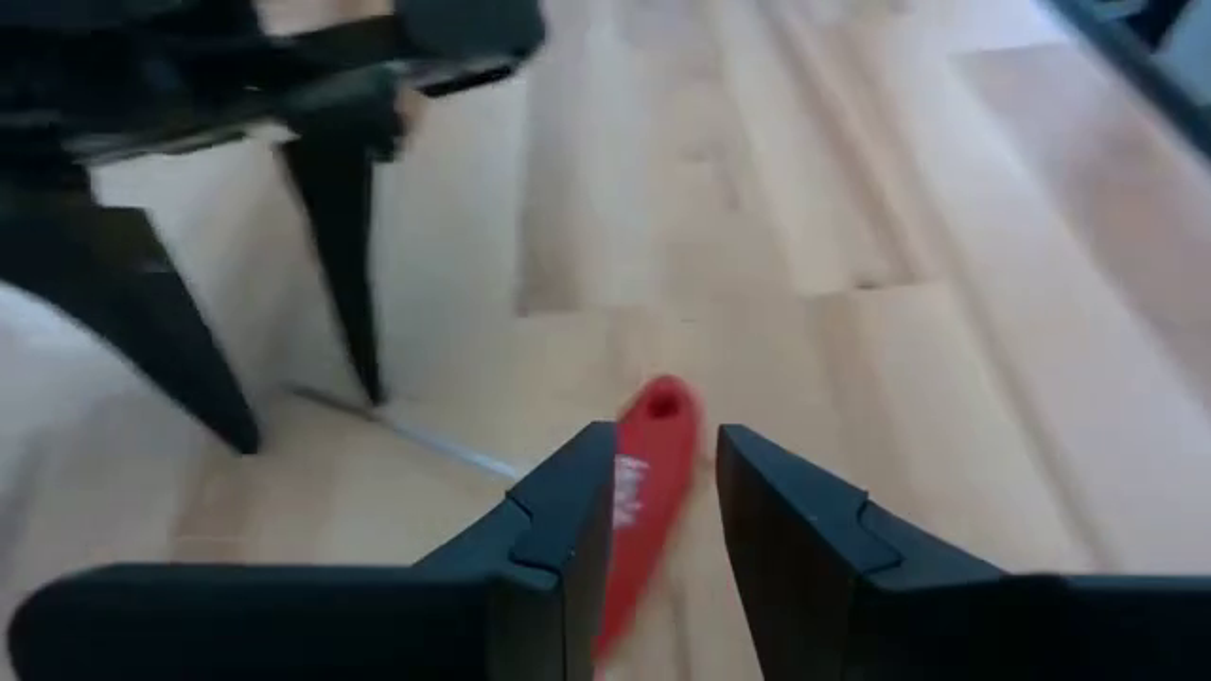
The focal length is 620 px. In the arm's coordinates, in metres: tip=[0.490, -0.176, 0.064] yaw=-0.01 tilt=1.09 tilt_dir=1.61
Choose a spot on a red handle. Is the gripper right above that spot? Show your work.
Red handle: at (644, 471)
Going straight down, the gripper lands at: (674, 555)
Gap right in the picture ≈ -0.005 m
Gap up in the picture ≈ 0.016 m
Picture right, in the arm's axes = (cos(yaw), sin(yaw)) = (cos(-0.01), sin(-0.01)) = (1.000, -0.010)
Picture up, in the arm's axes = (-sin(yaw), cos(yaw)) = (0.010, 1.000)
Move = gap right × picture right + gap up × picture up = -0.005 × (1.000, -0.010) + 0.016 × (0.010, 1.000) = (-0.005, 0.016) m
Target = tip + move = (0.490, -0.176) + (-0.005, 0.016) = (0.485, -0.160) m
Distance to move = √((-0.005)² + 0.016²) = 0.017 m
Lined up (within 0.02 m)? 0.017 < 0.02, so yes
